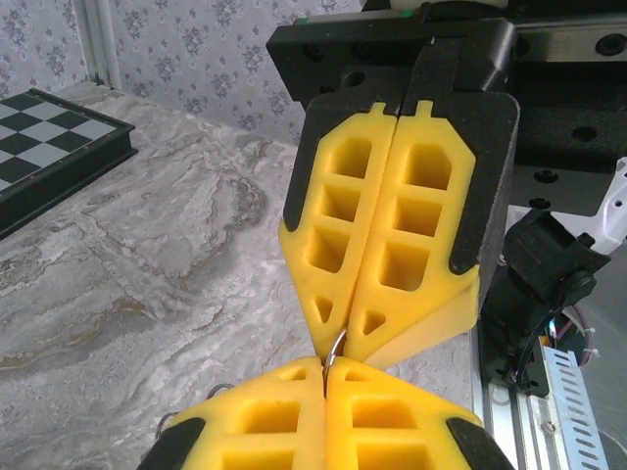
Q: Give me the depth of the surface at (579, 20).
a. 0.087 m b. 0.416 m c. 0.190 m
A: a
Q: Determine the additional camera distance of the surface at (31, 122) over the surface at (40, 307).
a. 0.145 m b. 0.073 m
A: a
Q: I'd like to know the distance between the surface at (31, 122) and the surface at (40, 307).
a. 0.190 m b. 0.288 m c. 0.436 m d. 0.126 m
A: b
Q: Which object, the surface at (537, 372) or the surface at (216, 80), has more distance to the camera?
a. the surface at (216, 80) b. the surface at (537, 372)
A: a
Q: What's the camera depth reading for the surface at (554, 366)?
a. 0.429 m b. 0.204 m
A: a
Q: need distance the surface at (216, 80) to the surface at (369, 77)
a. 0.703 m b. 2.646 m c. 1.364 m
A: a
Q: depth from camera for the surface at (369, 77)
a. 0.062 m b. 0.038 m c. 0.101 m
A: c
